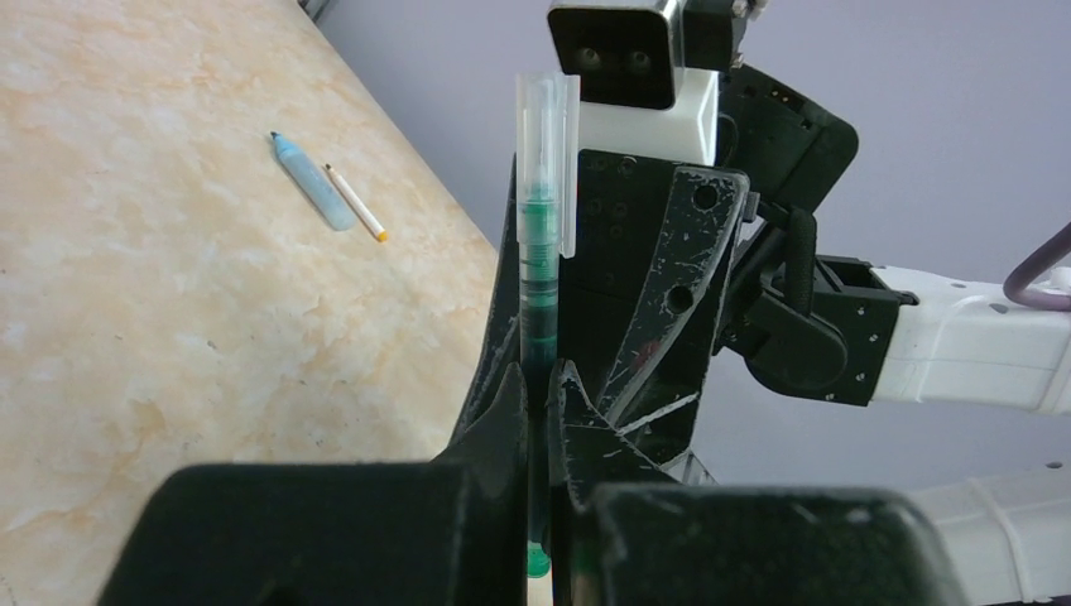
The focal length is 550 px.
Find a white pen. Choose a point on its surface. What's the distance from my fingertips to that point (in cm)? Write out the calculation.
Where the fingertips would meet: at (544, 374), depth: about 14.9 cm
White pen: at (363, 211), depth: about 48.9 cm
Forward = object depth - fingertip depth = 48.9 - 14.9 = 34.0 cm
Right of the fingertips: about -16.3 cm
Down from the fingertips: about -10.2 cm
Straight-line distance = sqrt(forward^2 + right^2 + down^2) = sqrt(34.0^2 + (-16.3)^2 + (-10.2)^2) = 39.1 cm
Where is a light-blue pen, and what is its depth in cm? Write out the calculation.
Location: (313, 183)
Edge pixels: (272, 131), (348, 227)
Size in the image = sqrt((348 - 272)^2 + (227 - 131)^2) = 122 px
Real size: about 10.5 cm
Depth = focal length * real size / size in the image = 550 * 10.5 / 122 = 47.3 cm
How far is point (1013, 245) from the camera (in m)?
0.529
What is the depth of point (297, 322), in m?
0.367
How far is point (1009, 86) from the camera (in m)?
0.502
